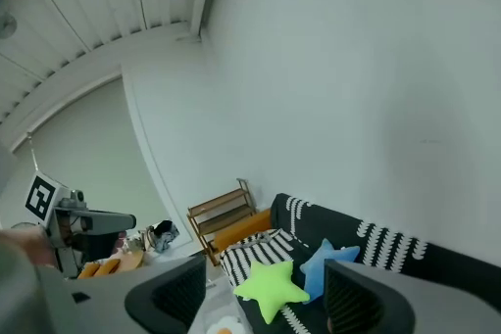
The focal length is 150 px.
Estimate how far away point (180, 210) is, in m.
1.614
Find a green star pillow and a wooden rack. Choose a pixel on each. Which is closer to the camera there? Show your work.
Green star pillow: at (269, 286), depth ≈ 63.9 cm
Wooden rack: at (217, 223), depth ≈ 158.2 cm
Comparison: 63.9 < 158.2
Closer: green star pillow
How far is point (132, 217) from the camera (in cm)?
20.0
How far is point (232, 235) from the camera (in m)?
1.175
